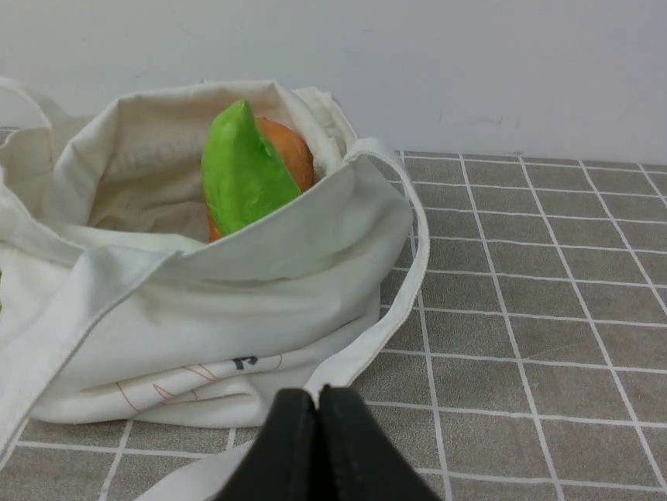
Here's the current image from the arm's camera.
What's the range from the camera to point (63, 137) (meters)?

Approx. 0.371 meters.

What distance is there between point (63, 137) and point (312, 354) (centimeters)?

Approx. 18.0 centimeters.

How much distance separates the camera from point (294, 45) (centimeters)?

Approx. 53.9 centimeters.

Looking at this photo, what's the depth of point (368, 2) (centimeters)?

Approx. 52.0 centimeters.

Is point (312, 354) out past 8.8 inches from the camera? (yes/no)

Yes.

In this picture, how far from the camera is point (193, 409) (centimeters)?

Approx. 31.9 centimeters.

